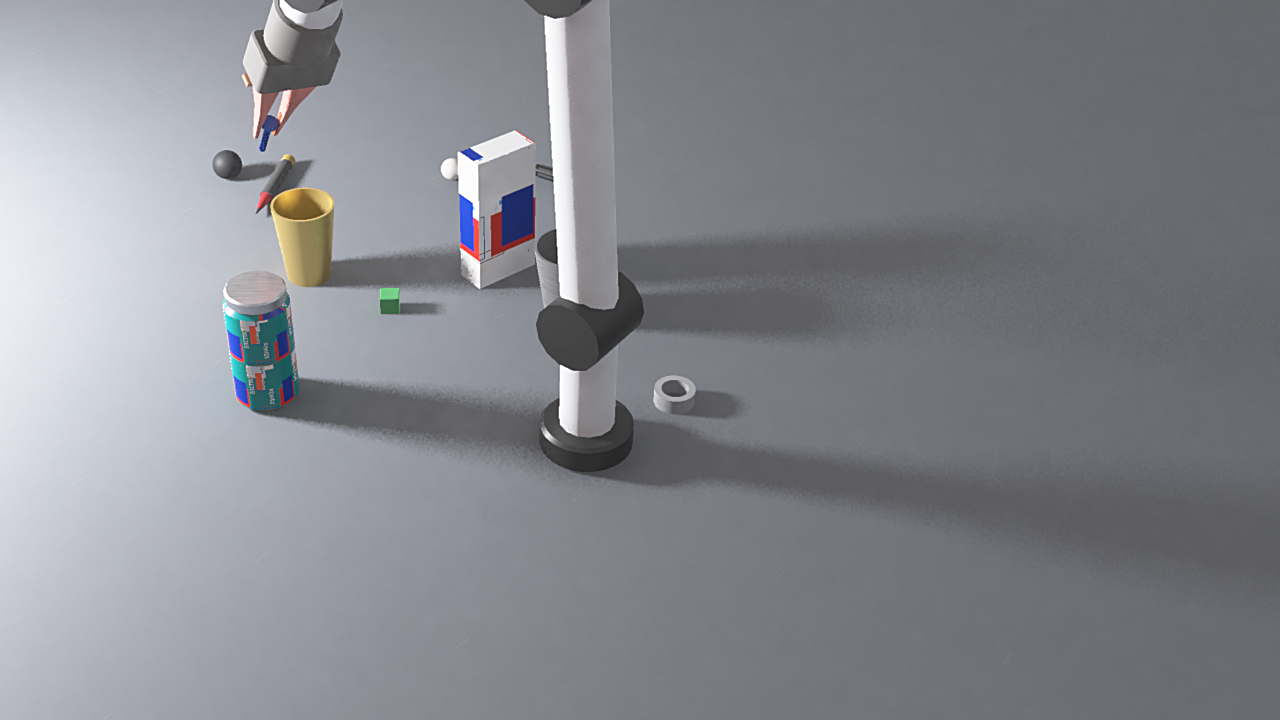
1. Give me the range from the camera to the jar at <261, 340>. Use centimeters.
It's roughly 175 centimetres from the lens.
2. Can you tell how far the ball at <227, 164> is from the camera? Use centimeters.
Estimated at 217 centimetres.
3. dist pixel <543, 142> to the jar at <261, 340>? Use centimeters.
Just about 69 centimetres.
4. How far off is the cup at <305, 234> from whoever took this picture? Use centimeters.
Close to 195 centimetres.
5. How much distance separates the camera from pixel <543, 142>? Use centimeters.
The camera is 232 centimetres from pixel <543, 142>.
